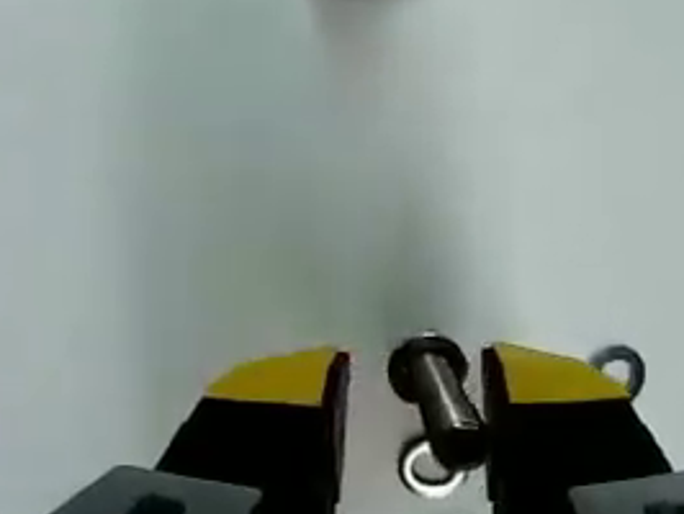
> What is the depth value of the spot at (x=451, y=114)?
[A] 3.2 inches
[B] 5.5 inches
B
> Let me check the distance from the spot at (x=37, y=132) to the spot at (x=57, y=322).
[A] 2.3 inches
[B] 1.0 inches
A
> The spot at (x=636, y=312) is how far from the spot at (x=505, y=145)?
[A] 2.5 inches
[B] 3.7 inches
A
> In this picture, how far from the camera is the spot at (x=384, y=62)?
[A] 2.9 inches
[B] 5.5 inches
B
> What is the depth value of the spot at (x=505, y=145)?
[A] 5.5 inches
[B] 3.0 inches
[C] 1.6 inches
A
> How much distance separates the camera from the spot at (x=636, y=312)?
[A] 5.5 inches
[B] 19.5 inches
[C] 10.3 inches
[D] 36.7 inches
A
